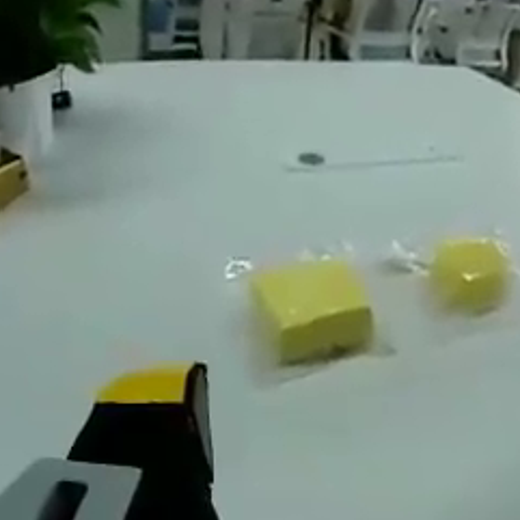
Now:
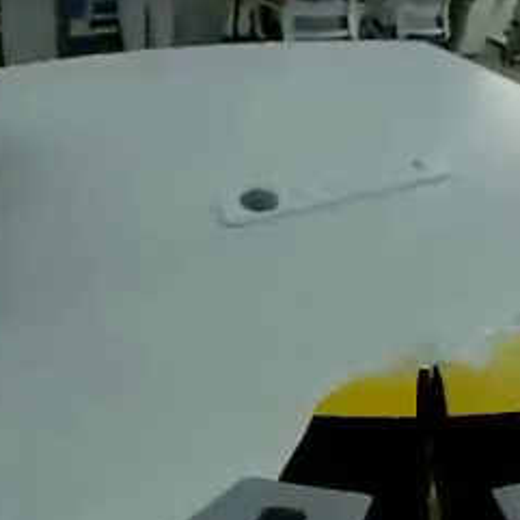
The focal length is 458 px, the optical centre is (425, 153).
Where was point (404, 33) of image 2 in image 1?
[463, 64]
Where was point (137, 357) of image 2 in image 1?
[215, 227]
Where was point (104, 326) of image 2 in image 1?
[196, 211]
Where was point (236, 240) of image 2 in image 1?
[290, 181]
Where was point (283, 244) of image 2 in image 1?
[323, 182]
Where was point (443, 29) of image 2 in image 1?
[501, 62]
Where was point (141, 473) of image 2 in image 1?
[204, 281]
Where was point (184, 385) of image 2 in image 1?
[243, 242]
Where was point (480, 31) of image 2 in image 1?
out of view
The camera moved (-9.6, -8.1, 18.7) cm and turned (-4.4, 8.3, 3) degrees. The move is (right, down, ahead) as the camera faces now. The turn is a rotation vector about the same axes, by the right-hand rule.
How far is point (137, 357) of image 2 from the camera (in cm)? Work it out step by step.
Match in image 1: (215, 227)
Lens distortion: too large to triangulate
Depth ≈ 25.0 cm
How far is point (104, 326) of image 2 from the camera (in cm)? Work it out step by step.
Match in image 1: (196, 211)
Lens distortion: too large to triangulate
Depth ≈ 26.1 cm
